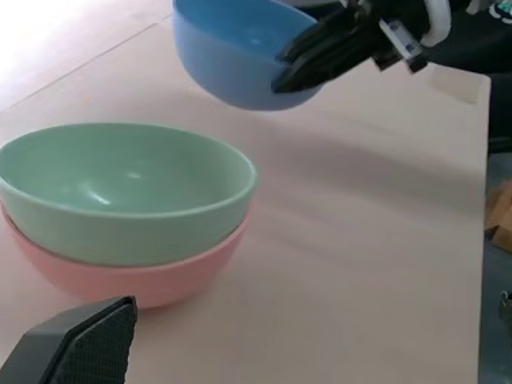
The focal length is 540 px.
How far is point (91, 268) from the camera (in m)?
0.244
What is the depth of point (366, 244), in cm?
36.7
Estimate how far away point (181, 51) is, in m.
0.394
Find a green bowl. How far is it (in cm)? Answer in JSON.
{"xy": [123, 189], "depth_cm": 32.5}
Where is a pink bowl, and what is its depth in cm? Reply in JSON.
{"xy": [128, 273], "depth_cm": 24.5}
